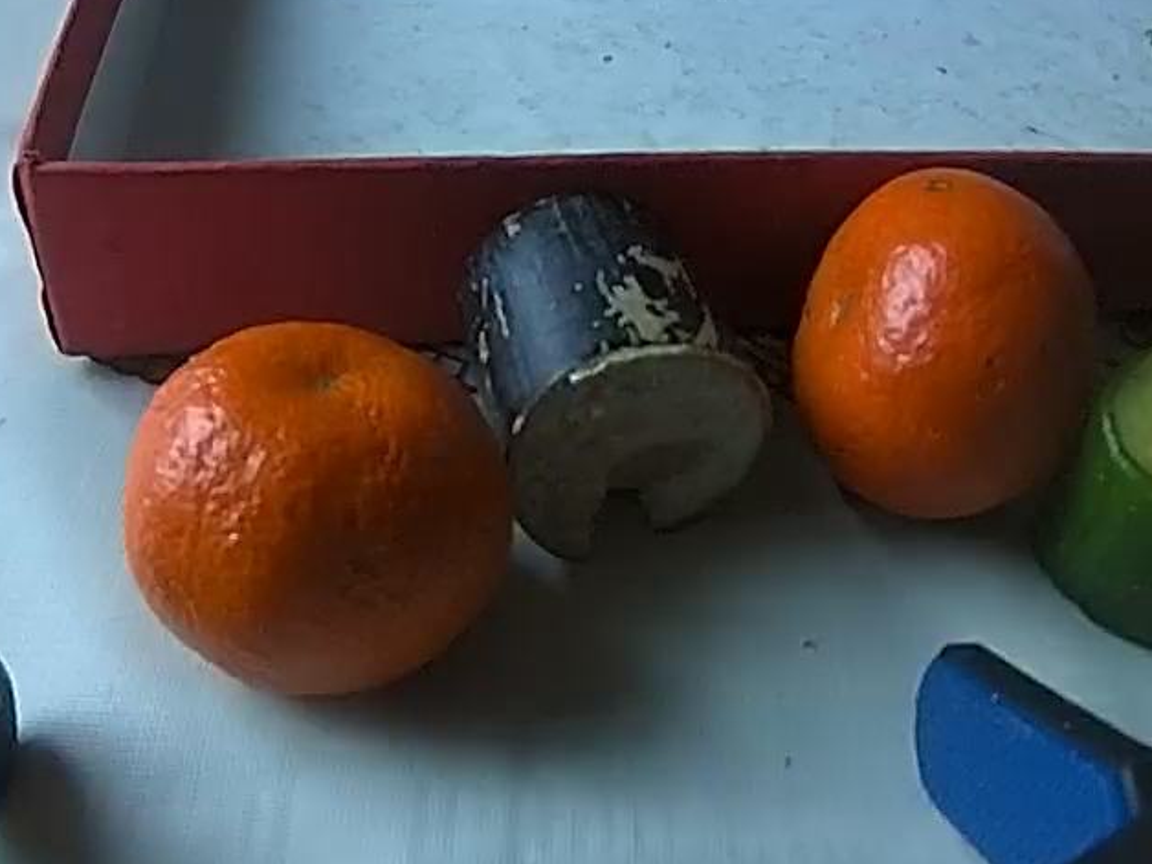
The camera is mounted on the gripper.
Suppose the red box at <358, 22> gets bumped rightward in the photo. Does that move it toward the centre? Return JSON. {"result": "yes"}
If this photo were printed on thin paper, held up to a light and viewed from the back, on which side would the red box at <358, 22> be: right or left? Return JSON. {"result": "right"}
